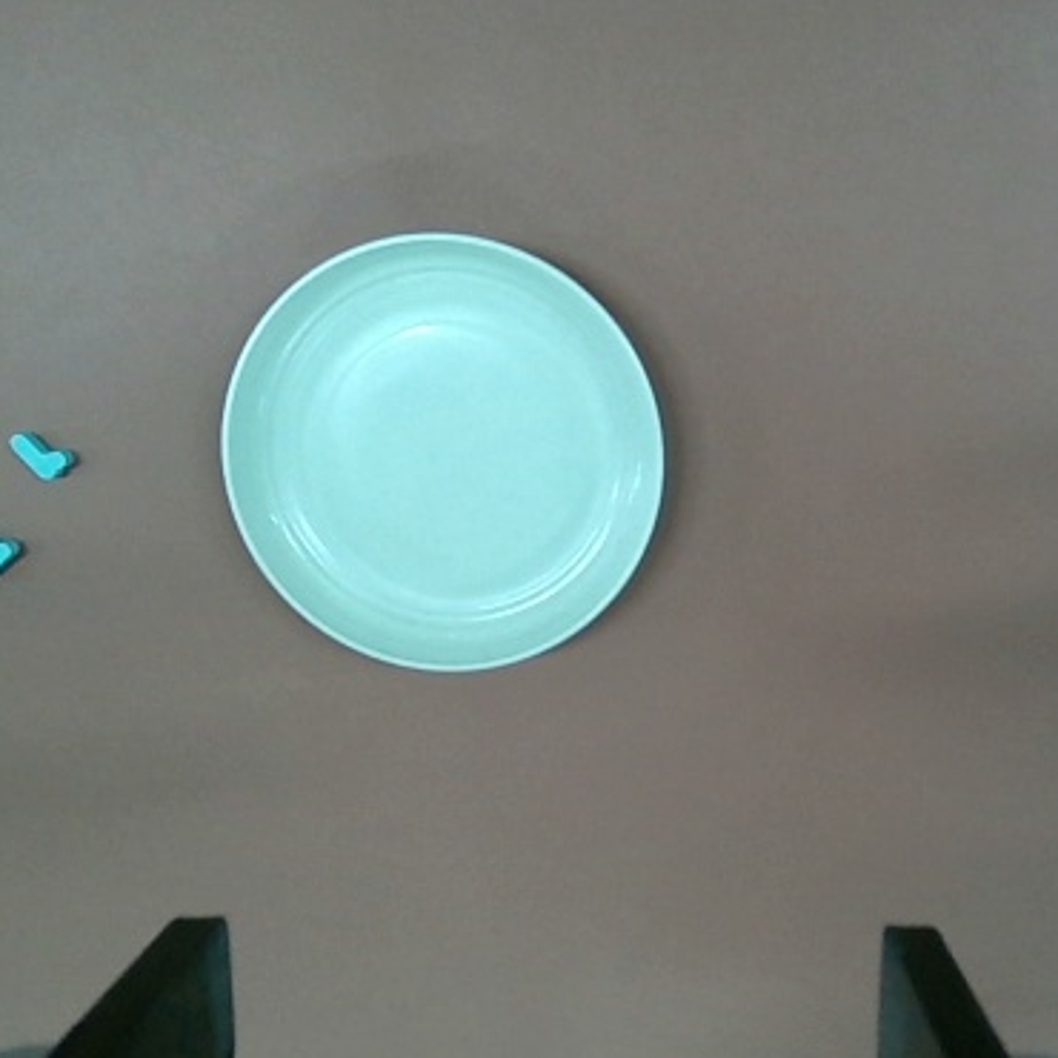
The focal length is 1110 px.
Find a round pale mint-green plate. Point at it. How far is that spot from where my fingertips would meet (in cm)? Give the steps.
Where the fingertips would meet: at (566, 950), depth ≈ 16.4 cm
Round pale mint-green plate: at (444, 436), depth ≈ 51.6 cm
Ahead = object depth - fingertip depth = 51.6 - 16.4 = 35.2 cm
Right of the fingertips ≈ -8.0 cm
Down from the fingertips ≈ -11.2 cm
Total distance = √(ahead² + right² + down²) = √(35.2² + (-8.0)² + (-11.2)²) = 37.8 cm
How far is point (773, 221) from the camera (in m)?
0.49
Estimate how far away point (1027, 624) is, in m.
0.54
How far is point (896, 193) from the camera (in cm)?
49.0
